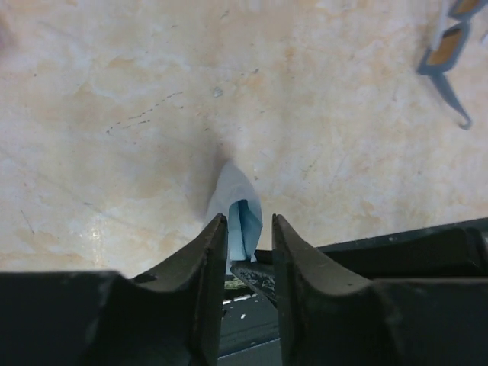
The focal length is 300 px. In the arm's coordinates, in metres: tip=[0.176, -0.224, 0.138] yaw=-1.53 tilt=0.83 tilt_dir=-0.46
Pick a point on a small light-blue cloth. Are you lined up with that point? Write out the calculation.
Small light-blue cloth: at (242, 239)
Going straight down, the gripper lands at: (183, 183)
Gap right in the picture ≈ 0.004 m
Gap up in the picture ≈ -0.016 m
Picture right, in the arm's axes = (cos(yaw), sin(yaw)) = (cos(-1.53), sin(-1.53)) = (0.041, -0.999)
Picture up, in the arm's axes = (-sin(yaw), cos(yaw)) = (0.999, 0.041)
Move = gap right × picture right + gap up × picture up = 0.004 × (0.041, -0.999) + (-0.016) × (0.999, 0.041) = (-0.016, -0.005) m
New position = tip + move = (0.176, -0.224) + (-0.016, -0.005) = (0.160, -0.229) m
Distance to move = √((-0.016)² + (-0.005)²) = 0.017 m
Lined up (within 0.02 m)? 0.017 < 0.02, so yes
